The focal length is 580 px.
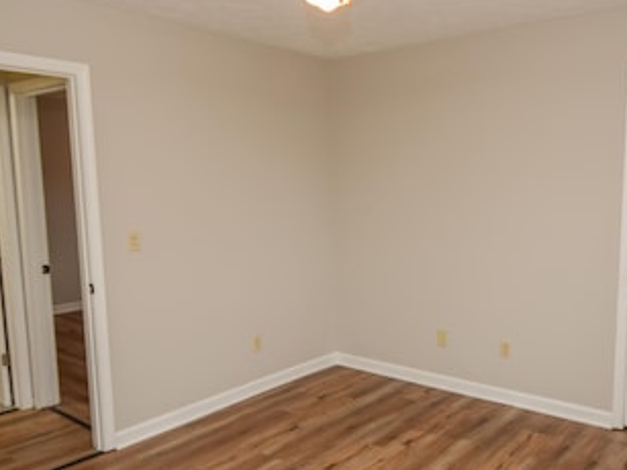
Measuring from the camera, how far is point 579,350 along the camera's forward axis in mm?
3458

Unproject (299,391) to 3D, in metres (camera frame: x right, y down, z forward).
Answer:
(-0.08, 1.15, 4.27)

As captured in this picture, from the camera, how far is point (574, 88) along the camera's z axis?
3.34 metres

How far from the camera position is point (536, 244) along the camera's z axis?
3.61m

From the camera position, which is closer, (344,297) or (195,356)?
(195,356)

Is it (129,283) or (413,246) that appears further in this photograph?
(413,246)

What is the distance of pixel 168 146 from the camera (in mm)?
3688

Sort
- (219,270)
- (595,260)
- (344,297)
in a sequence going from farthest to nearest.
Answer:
(344,297) > (219,270) > (595,260)

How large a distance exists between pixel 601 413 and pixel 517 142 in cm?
179

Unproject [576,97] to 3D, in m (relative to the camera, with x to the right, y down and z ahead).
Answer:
(1.60, -0.83, 3.34)

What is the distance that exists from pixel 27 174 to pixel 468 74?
9.88 ft

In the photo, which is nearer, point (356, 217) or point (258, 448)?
point (258, 448)

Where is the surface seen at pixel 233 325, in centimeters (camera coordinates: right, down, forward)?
(-52, 63, 411)

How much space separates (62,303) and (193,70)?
14.2 feet

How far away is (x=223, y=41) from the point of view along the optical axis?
3.92 meters

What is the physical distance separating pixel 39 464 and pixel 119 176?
165 cm

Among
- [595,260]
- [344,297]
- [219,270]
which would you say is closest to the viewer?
[595,260]

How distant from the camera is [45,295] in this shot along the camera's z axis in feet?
14.1

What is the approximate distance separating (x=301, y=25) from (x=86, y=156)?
1.47 m

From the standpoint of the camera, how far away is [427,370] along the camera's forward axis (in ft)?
14.0

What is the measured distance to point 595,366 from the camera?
3.39 metres

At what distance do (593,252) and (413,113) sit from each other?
5.26ft

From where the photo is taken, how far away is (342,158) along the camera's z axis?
4.66m
